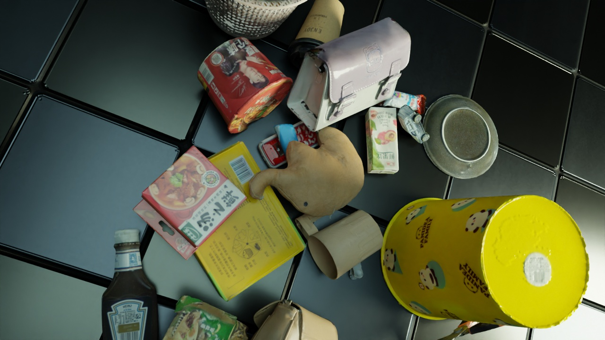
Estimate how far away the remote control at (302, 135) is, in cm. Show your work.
Edge pixels: (263, 159), (316, 132)
Real size across the line of sight ~ 10.8 cm
Size in pixels = sqrt((316 - 263)**2 + (159 - 132)**2) = 59 px
Focal length ~ 430 px
Distance = focal length * real size / size in pixels = 430 * 10.8 / 59 = 78.7 cm
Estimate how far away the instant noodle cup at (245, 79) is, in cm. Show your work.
Edge pixels: (209, 54), (268, 114)
Real size across the line of sight ~ 14.2 cm
Size in pixels = sqrt((268 - 209)**2 + (114 - 54)**2) = 84 px
Distance = focal length * real size / size in pixels = 430 * 14.2 / 84 = 72.7 cm
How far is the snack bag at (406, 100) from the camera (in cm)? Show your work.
Edge pixels: (381, 103), (424, 112)
Real size across the line of sight ~ 8.7 cm
Size in pixels = sqrt((424 - 381)**2 + (112 - 103)**2) = 44 px
Distance = focal length * real size / size in pixels = 430 * 8.7 / 44 = 85.0 cm
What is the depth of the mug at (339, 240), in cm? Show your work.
Edge pixels: (310, 254), (375, 221)
Real size across the line of sight ~ 12.7 cm
Size in pixels = sqrt((375 - 310)**2 + (254 - 221)**2) = 73 px
Distance = focal length * real size / size in pixels = 430 * 12.7 / 73 = 74.8 cm
